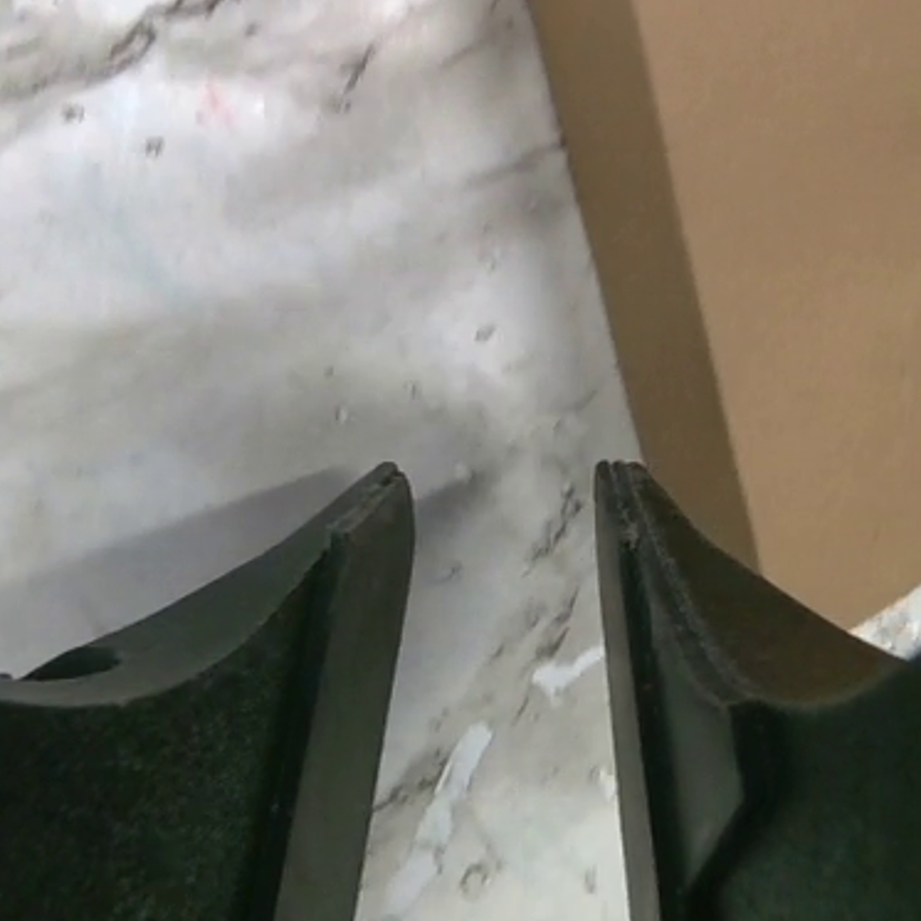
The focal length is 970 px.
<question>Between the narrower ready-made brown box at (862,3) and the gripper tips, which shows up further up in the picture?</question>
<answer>the narrower ready-made brown box at (862,3)</answer>
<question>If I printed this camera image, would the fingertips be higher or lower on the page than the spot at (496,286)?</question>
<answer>lower</answer>
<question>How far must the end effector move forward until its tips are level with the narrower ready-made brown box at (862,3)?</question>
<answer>6 centimeters</answer>
